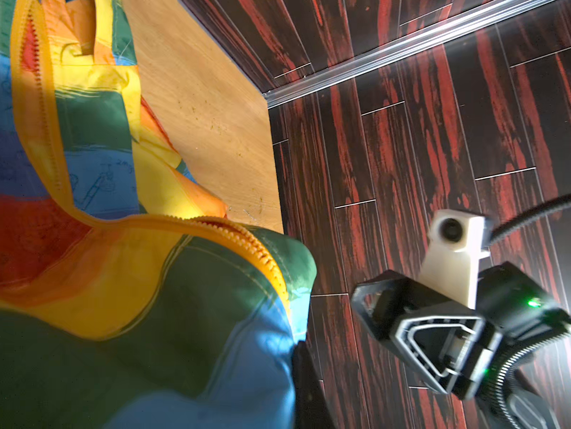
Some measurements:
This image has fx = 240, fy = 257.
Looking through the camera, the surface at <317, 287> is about 69.2 centimetres away.
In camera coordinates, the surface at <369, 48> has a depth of 64.3 centimetres.
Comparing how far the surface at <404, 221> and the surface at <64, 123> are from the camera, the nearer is the surface at <64, 123>.
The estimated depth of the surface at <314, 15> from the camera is 52.2 centimetres.
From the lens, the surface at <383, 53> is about 65.1 centimetres away.
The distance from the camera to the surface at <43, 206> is 18.0 centimetres.
